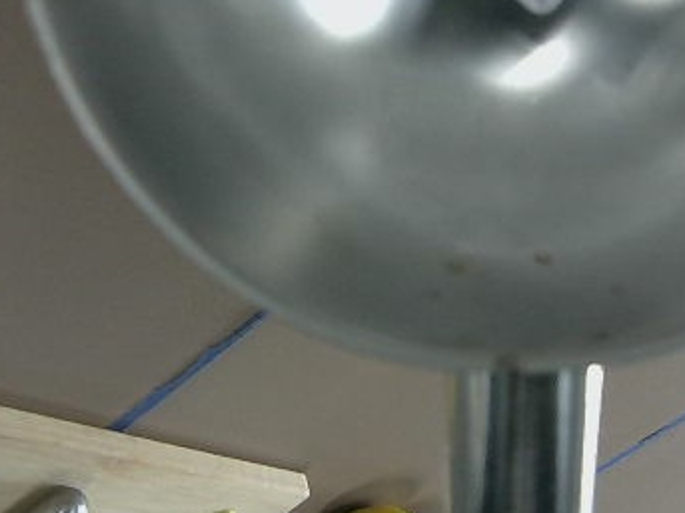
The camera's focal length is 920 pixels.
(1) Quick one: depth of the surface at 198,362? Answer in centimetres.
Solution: 50.4
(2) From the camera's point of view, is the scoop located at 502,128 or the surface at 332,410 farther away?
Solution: surface at 332,410
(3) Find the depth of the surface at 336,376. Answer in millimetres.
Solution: 548
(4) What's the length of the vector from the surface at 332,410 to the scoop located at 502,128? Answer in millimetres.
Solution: 425
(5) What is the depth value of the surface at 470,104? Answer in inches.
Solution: 6.8
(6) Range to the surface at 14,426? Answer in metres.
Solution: 0.489
